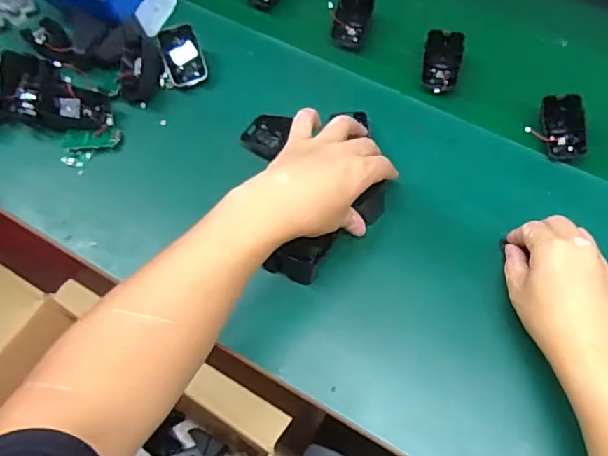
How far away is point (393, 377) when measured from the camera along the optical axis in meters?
0.497

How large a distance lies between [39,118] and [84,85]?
0.062 metres

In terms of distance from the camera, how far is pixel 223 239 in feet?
1.356

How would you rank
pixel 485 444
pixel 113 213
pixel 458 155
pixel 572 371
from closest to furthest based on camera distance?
pixel 572 371 < pixel 485 444 < pixel 458 155 < pixel 113 213

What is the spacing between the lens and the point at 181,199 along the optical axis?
0.636 m

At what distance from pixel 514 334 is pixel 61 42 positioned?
2.016 ft

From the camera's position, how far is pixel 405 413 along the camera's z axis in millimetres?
476

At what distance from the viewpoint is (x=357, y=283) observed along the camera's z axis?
21.39 inches

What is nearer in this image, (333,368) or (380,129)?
(333,368)

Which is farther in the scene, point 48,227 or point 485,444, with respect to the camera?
point 48,227

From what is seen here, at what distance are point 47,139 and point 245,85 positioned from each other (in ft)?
0.770

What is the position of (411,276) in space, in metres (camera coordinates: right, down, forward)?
(0.114, 0.051, 0.544)

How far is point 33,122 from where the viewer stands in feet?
2.181

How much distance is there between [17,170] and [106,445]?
397 millimetres

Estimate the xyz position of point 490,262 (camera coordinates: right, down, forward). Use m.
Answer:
(0.195, 0.036, 0.533)

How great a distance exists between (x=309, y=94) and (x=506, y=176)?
253 mm

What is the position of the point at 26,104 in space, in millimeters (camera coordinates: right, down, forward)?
(-307, -137, 647)

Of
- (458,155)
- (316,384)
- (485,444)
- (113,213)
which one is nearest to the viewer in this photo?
(485,444)

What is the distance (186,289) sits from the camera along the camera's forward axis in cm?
39.9

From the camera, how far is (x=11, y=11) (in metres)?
0.742

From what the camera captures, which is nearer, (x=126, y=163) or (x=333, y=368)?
(x=333, y=368)

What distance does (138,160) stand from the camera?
0.645 meters

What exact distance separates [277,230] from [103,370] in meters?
0.159
